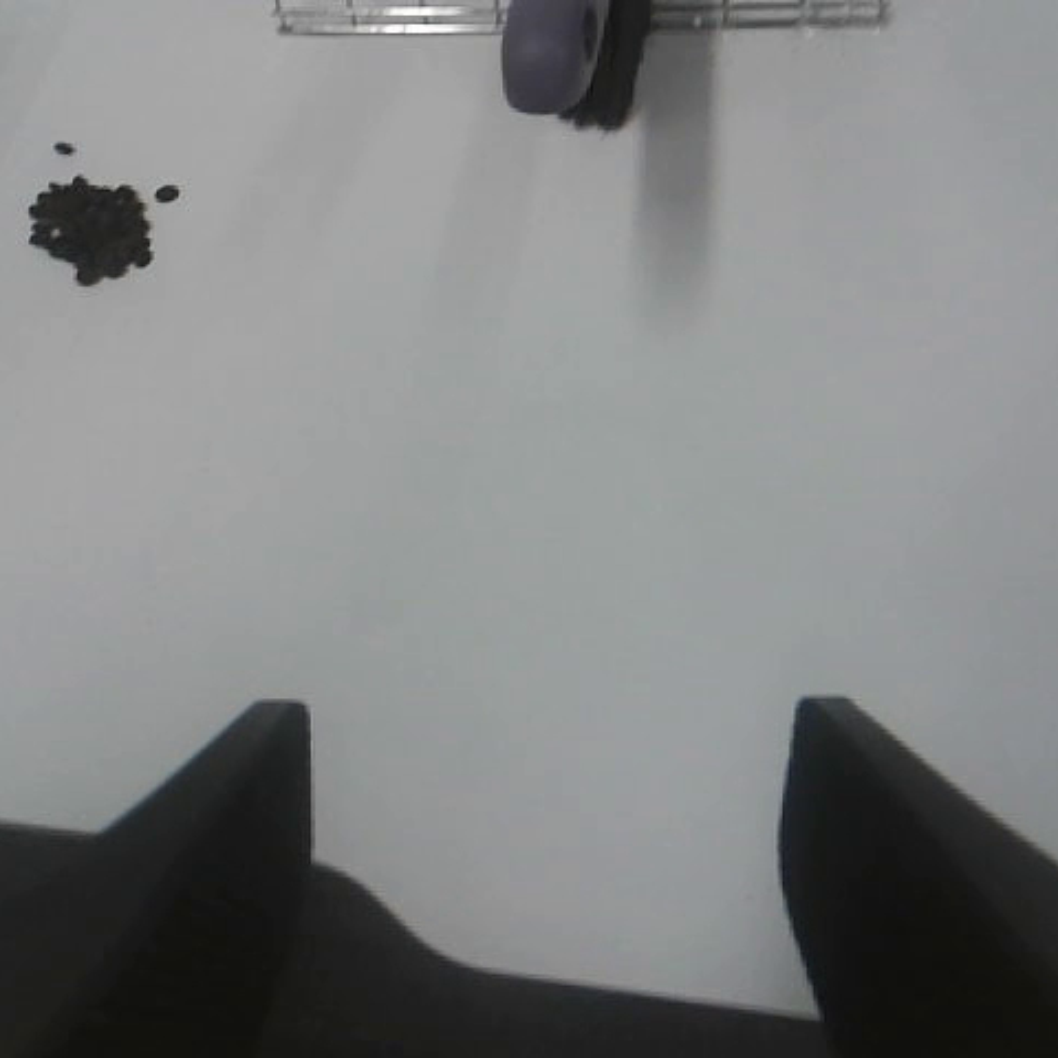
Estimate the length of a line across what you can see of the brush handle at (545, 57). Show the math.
True span ≈ 2.9 cm
Edge pixels: (503, 57), (596, 57)
Span in the image = 596 - 503 = 93 px
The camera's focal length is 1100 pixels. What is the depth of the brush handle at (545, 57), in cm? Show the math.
Distance from the camera = focal length · true span / span in the image = 1100 · 2.9 / 93 = 34.3 cm
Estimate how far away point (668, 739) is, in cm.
36.4
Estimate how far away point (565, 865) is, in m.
0.349
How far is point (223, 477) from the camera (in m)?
0.429
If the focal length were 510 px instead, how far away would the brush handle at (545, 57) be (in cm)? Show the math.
Distance from the camera = focal length · true span / span in the image = 510 · 2.9 / 93 = 15.9 cm
